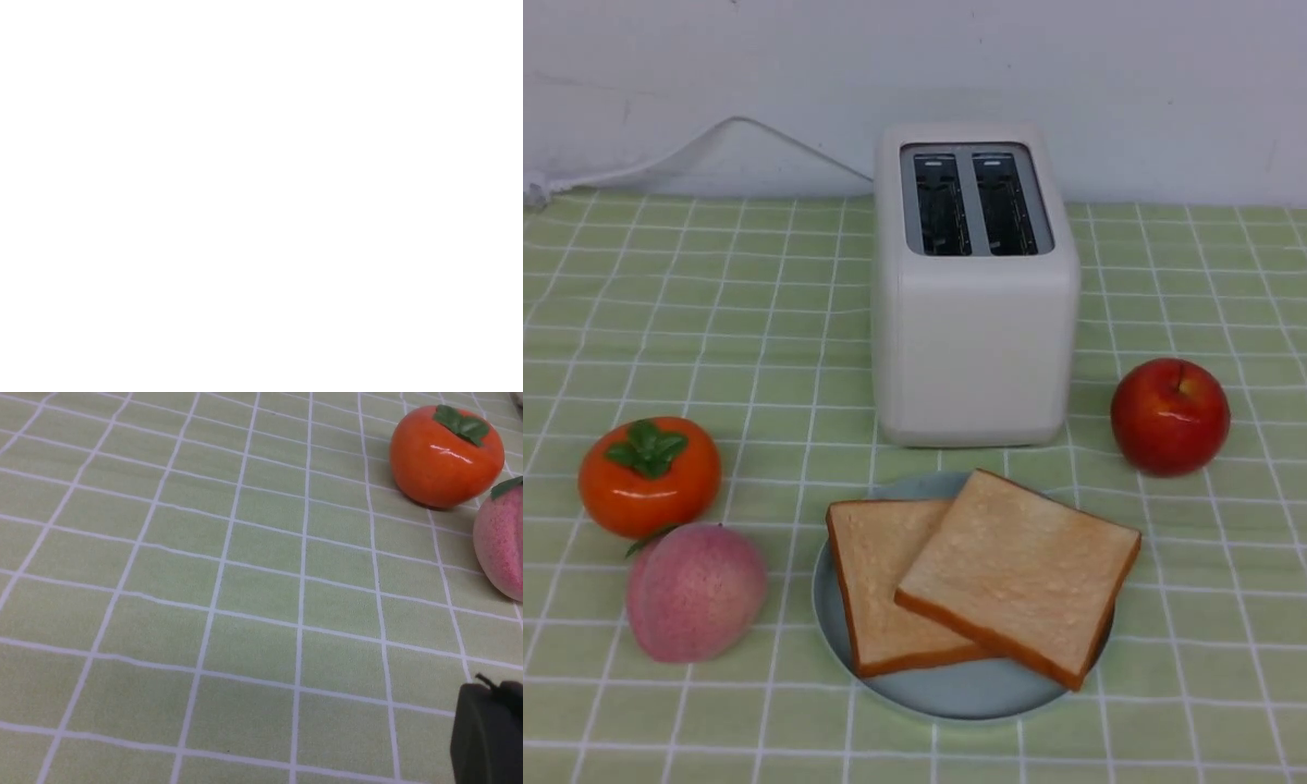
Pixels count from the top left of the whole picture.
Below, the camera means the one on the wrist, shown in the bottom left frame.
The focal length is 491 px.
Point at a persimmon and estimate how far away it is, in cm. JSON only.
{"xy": [446, 454], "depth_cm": 33.9}
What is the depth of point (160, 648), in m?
0.233
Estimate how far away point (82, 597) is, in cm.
24.3
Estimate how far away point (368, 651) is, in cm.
26.3
